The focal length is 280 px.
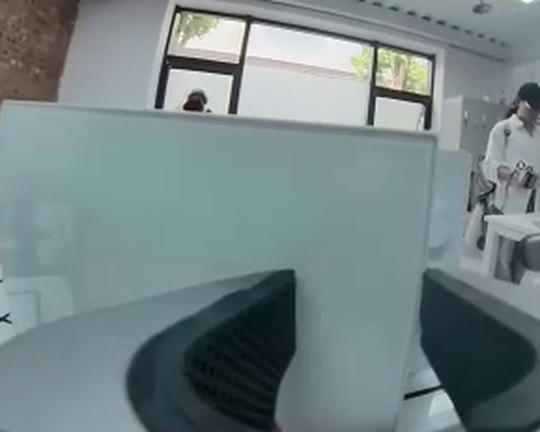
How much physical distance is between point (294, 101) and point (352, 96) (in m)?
0.737

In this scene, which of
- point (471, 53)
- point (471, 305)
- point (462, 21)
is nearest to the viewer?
point (471, 305)

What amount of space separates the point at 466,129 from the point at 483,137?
274mm

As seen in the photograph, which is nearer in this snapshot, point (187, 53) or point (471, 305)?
point (471, 305)

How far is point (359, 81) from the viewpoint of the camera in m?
3.079

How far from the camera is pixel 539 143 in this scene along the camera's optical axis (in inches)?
43.47

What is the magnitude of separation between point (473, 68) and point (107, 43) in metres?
4.618

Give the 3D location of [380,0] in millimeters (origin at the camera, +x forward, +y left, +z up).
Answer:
(2386, -1131, 2406)

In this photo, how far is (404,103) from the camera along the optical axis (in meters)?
3.177

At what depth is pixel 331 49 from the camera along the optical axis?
2961 mm

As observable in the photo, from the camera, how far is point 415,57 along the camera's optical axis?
2.982 meters

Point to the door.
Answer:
[206, 221]

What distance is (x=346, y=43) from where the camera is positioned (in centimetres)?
294.3

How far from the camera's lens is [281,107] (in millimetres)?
3144

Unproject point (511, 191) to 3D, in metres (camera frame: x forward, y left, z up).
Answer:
(1.173, -1.280, 0.060)

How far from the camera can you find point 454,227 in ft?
0.745

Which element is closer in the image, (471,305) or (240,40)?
(471,305)

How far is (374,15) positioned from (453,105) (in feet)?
4.812
